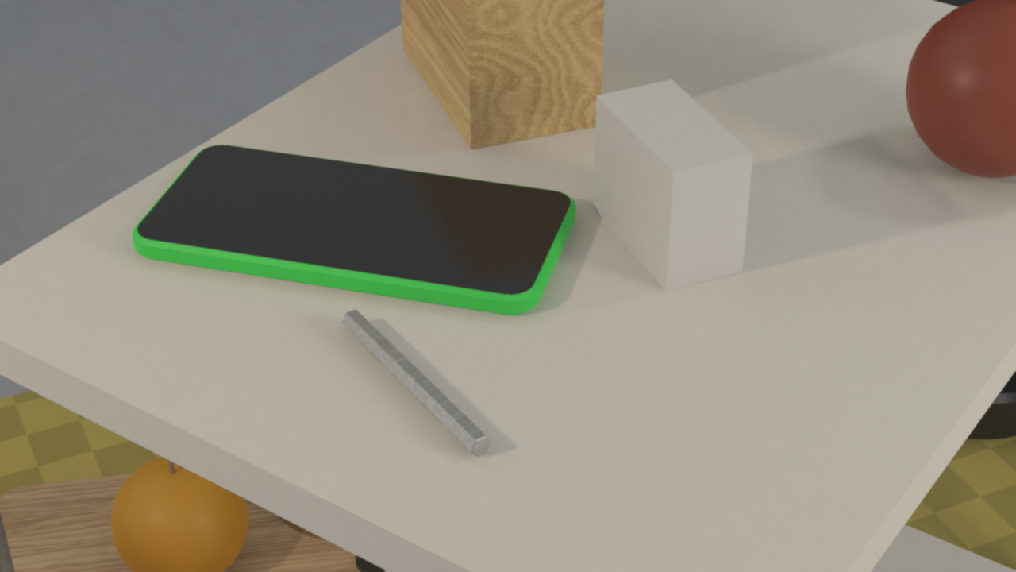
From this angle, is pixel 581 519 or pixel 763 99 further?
pixel 763 99

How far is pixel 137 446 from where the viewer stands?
39.55 inches

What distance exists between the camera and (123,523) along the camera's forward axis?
0.875 meters

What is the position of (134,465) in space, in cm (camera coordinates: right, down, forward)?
(-22.0, 10.6, 99.0)

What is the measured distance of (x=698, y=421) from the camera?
51.6 cm

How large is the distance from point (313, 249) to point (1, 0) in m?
2.661

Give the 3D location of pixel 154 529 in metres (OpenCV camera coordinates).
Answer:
(-0.182, 0.125, 0.866)

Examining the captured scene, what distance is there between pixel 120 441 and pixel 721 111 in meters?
0.489

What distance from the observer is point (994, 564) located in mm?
895

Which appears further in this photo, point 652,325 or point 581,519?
point 652,325

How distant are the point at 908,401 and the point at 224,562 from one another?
0.469 metres

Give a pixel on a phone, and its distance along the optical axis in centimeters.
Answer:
(360, 228), 59.1 centimeters

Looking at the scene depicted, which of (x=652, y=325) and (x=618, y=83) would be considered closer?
(x=652, y=325)

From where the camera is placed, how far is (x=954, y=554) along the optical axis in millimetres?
901

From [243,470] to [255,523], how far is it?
0.454 meters

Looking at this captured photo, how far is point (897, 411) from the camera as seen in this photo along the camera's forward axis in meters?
0.519

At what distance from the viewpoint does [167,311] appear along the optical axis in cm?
56.5

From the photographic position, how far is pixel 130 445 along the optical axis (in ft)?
3.300
